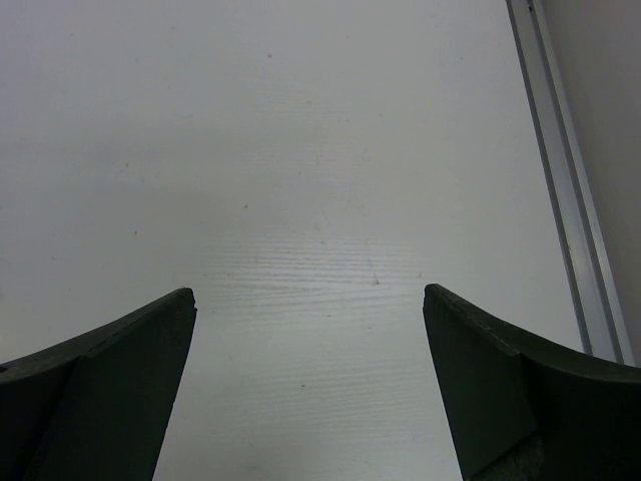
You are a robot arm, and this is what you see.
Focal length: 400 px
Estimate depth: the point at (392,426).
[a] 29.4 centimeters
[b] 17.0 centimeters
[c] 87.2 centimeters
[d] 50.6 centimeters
a
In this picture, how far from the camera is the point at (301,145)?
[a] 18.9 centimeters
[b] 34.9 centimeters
b
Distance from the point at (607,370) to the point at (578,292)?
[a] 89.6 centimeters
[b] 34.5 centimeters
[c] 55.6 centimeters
b
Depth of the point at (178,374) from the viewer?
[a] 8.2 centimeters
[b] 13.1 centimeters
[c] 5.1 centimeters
b
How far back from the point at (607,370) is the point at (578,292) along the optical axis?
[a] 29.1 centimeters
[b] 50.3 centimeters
a
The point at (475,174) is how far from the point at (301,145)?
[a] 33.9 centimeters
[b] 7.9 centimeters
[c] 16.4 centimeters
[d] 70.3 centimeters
c
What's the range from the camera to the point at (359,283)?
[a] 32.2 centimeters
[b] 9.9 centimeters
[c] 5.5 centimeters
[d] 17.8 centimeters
a
